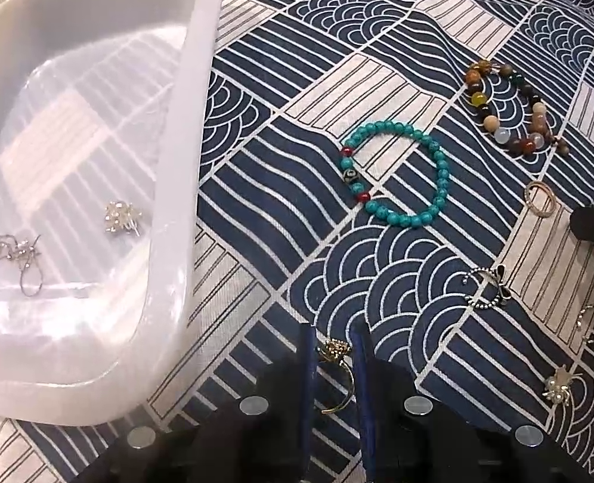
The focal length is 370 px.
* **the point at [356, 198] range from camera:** 7.0 in
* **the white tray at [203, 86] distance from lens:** 4.8 in
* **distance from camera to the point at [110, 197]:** 7.2 in
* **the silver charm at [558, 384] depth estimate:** 5.3 in
